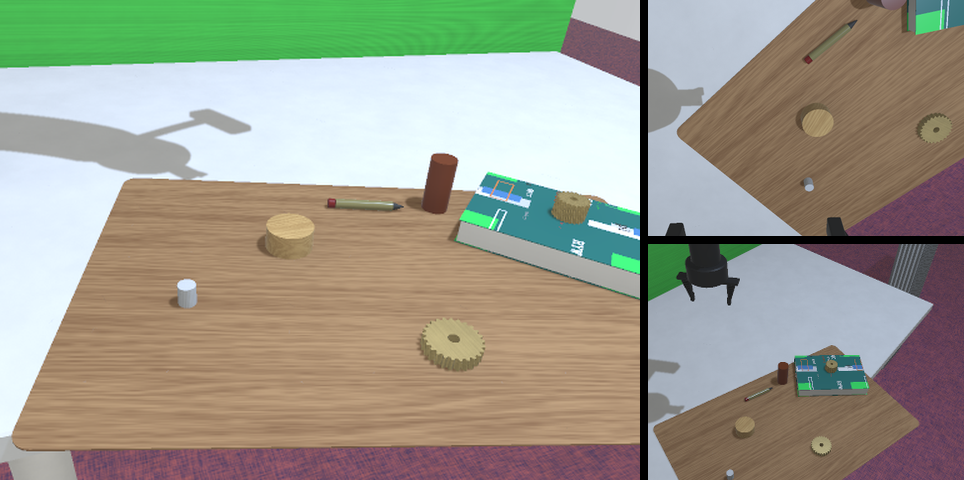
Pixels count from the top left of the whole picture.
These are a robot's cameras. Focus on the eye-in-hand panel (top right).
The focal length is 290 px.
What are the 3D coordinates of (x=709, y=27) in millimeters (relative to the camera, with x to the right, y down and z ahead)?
(-131, -123, 390)

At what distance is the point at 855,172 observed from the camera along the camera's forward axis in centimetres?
52.8

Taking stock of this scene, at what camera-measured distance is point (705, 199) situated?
1.705 ft

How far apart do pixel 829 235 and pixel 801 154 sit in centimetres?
36.0

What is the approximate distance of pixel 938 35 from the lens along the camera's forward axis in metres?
0.435

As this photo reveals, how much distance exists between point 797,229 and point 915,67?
364 mm

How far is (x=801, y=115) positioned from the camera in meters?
0.457

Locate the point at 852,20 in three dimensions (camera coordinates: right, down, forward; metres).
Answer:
(0.062, -0.133, 0.410)

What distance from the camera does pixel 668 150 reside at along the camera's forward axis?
1.528 ft

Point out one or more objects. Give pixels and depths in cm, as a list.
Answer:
- pen (829, 42): 40.9 cm
- cylinder (816, 120): 44.5 cm
- cap (809, 184): 50.5 cm

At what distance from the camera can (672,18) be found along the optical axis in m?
0.379

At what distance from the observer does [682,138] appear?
0.458 metres

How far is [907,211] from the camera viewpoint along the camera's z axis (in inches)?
65.81
